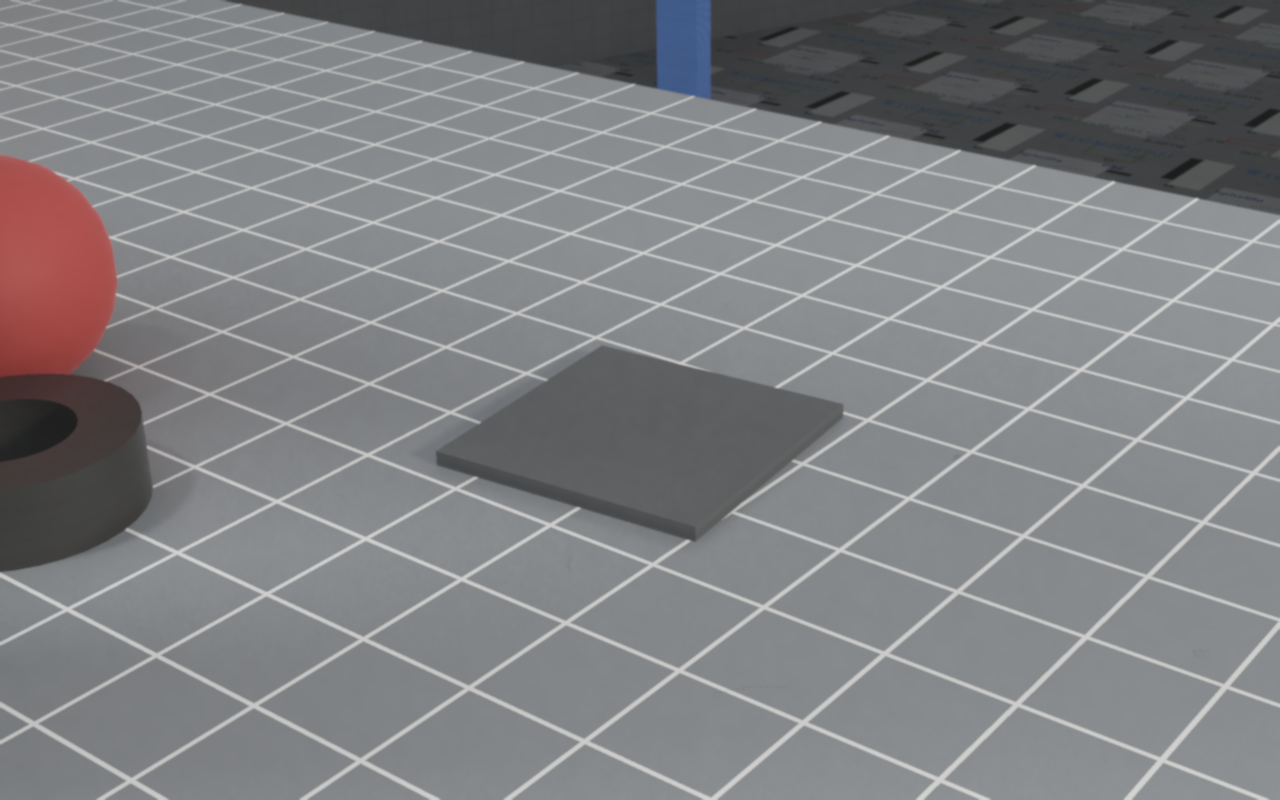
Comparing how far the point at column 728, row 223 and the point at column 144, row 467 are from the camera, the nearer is the point at column 144, row 467.
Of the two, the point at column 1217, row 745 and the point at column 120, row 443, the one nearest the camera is the point at column 1217, row 745.
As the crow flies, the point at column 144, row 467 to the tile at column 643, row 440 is 11.3 cm.
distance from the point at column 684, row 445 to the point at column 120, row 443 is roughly 12.6 cm
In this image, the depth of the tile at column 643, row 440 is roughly 43.7 cm.
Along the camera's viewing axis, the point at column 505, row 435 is 44.1 cm out.
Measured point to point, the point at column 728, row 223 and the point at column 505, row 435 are 16.3 cm apart.
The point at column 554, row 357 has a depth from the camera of 49.0 cm.
